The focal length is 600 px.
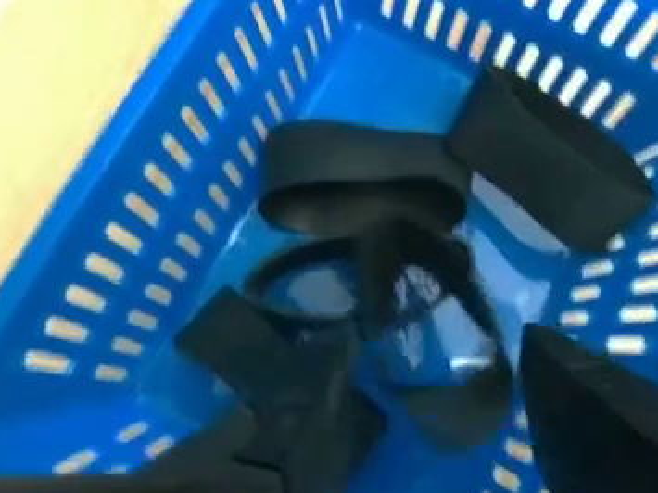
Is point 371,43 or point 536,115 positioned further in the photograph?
point 371,43

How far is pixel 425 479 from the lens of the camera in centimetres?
14.7

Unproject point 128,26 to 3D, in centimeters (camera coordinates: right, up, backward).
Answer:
(-5.8, 6.4, -18.0)

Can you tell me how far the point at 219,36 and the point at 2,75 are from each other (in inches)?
3.50

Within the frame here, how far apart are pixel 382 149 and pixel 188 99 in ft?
0.167

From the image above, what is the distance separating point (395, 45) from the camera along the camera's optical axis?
17.3 centimetres

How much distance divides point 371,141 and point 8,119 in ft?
0.338

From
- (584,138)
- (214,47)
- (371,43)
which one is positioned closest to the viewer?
(214,47)

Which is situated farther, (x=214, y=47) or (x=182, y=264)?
(x=182, y=264)

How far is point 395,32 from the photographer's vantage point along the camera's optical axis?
0.561ft

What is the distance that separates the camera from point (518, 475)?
12.5 cm

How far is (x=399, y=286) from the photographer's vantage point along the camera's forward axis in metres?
0.130

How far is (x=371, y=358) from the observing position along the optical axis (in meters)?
0.129

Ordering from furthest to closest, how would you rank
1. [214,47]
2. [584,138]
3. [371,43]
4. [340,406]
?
[371,43] → [584,138] → [214,47] → [340,406]

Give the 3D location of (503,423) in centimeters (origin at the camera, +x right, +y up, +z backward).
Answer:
(3.8, -3.8, -12.7)

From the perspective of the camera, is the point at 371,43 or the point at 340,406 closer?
the point at 340,406

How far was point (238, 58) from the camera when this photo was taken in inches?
5.22

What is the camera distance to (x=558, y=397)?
0.082 meters

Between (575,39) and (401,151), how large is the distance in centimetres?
5.1

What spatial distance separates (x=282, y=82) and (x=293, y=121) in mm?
12

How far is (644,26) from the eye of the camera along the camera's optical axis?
0.130 m

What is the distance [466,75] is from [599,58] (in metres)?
0.038

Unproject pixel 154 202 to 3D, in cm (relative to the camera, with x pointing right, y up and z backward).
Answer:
(-3.6, 0.9, -12.9)
